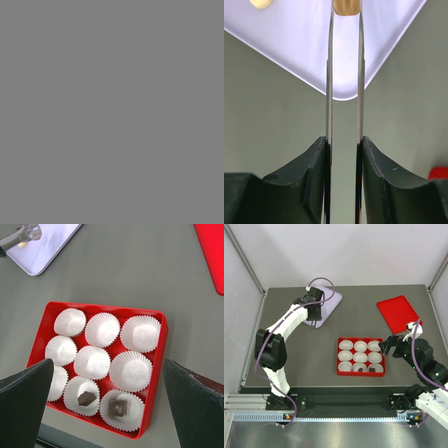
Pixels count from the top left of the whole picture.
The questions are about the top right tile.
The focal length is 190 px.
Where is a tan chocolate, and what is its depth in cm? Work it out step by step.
Position in the image: (346, 7)
Opposite edges: (333, 8), (360, 8)
Size in the image = 360 - 333 = 27 px
Actual size ≈ 2.1 cm
Depth = focal length · actual size / size in the image = 190 · 2.1 / 27 = 14.8 cm
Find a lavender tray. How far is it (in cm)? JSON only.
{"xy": [291, 44], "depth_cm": 23.6}
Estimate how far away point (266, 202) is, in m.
0.040
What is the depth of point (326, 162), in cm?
12.1
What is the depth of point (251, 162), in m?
0.290
